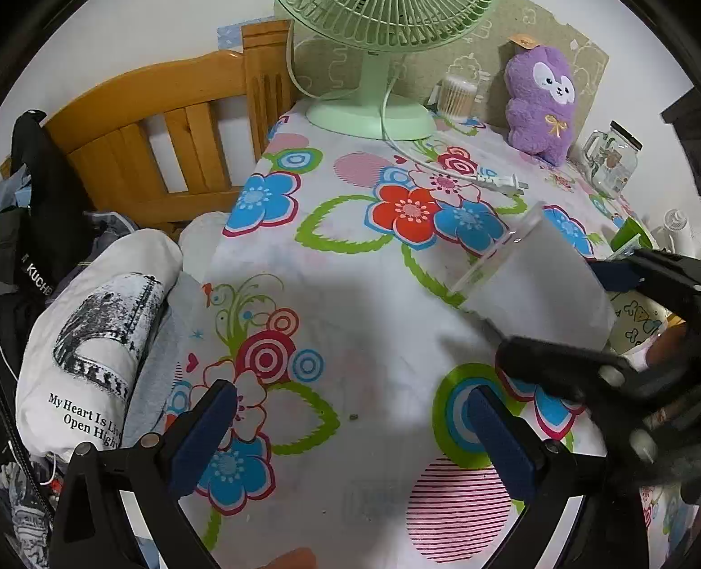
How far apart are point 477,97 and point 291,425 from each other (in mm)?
528

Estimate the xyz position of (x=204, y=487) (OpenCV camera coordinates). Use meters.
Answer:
(-0.069, 0.093, 0.089)

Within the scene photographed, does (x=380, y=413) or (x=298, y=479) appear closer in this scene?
(x=298, y=479)

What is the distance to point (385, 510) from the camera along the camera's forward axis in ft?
0.301

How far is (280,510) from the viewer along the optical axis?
88 millimetres

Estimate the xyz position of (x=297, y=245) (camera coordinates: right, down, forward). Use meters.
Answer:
(-0.034, -0.026, 0.178)

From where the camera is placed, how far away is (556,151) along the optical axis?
1.037 ft

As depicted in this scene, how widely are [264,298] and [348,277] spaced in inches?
2.01

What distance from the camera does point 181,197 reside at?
0.494 metres

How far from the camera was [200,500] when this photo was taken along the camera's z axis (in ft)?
0.277

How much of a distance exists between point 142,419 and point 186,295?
0.587ft

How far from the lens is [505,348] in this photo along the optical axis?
100 millimetres

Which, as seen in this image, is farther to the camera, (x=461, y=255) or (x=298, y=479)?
(x=461, y=255)

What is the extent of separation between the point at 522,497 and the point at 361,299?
0.126m

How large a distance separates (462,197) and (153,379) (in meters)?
0.362

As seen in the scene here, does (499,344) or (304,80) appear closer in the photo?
(499,344)

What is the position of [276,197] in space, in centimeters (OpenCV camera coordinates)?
(-5.9, -7.0, 20.7)

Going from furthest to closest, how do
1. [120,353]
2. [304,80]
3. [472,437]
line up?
[304,80] > [120,353] > [472,437]

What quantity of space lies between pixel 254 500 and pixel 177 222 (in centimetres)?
62.8

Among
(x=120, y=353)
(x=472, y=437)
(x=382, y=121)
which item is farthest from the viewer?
(x=382, y=121)

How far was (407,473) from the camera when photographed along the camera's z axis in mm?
103

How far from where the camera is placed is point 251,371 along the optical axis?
12.6cm

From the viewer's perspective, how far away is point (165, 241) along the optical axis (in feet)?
1.207
